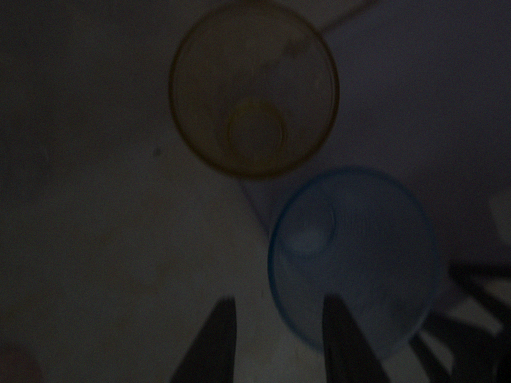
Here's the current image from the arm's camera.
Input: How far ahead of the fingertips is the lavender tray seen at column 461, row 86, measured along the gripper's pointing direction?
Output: ~23.2 centimetres
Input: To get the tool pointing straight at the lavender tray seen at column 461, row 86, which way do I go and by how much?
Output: 19.5 centimetres to the right, then 1.0 centimetres up
